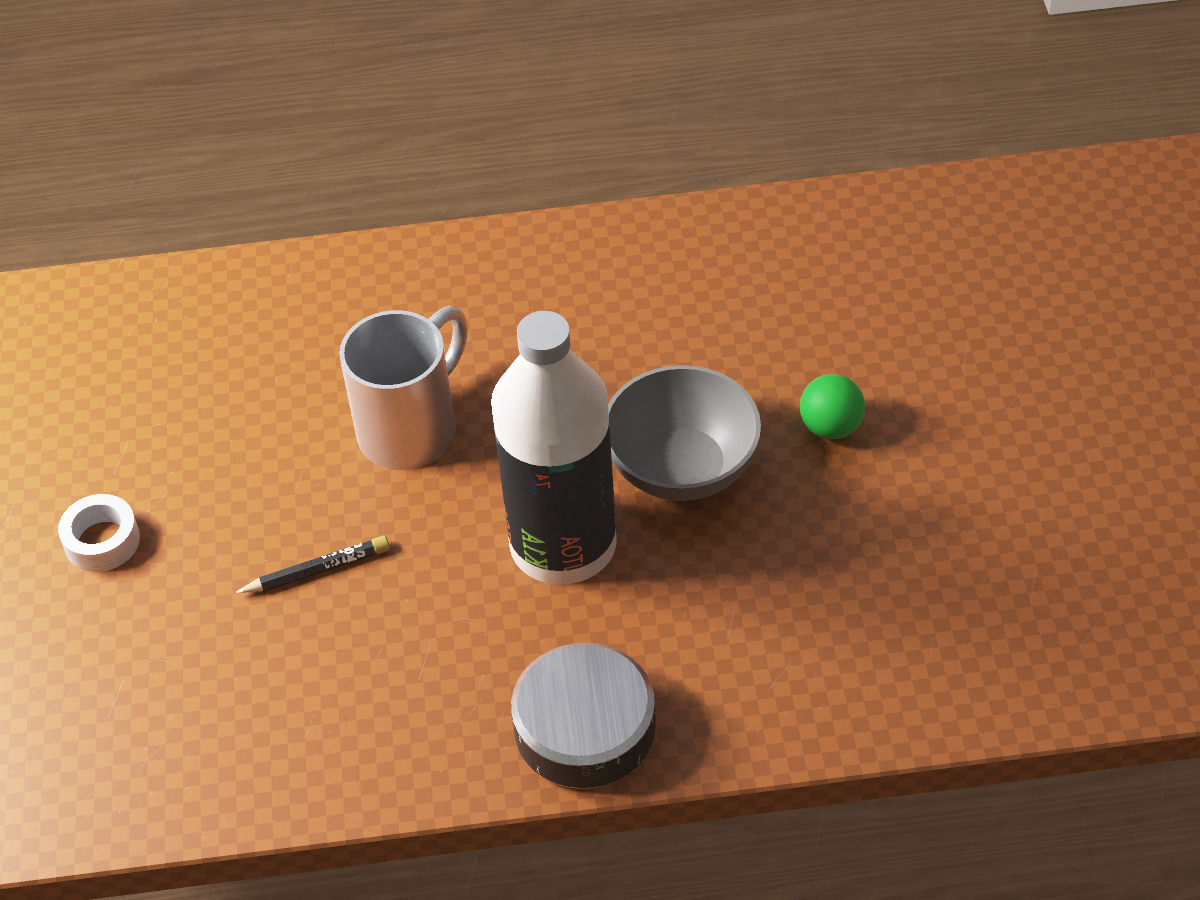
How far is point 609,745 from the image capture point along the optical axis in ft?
4.178

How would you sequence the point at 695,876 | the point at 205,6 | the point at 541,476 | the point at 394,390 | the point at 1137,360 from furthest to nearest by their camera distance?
the point at 205,6 > the point at 695,876 > the point at 1137,360 > the point at 394,390 > the point at 541,476

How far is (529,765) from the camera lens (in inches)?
51.21

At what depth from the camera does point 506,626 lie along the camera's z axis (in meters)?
1.371

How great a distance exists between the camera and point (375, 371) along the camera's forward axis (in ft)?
4.799

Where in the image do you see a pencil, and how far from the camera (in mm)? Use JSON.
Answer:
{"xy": [318, 565], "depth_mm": 1395}

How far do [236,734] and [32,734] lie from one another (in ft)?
0.412

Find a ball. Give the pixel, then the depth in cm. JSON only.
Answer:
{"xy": [832, 406], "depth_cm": 142.1}

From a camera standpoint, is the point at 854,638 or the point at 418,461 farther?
the point at 418,461

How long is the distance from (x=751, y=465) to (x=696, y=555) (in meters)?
0.081

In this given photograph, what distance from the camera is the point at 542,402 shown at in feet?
4.160

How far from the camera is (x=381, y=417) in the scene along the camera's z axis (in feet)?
4.630

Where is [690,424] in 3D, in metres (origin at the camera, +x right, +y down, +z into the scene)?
(0.060, -0.017, 1.458)

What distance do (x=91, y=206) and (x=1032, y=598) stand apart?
1.529m

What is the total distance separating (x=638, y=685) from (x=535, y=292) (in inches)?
14.15

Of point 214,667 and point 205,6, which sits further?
point 205,6

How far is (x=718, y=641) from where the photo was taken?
4.452 ft

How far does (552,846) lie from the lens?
6.628 ft

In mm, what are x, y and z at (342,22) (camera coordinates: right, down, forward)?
(-324, -537, 2756)
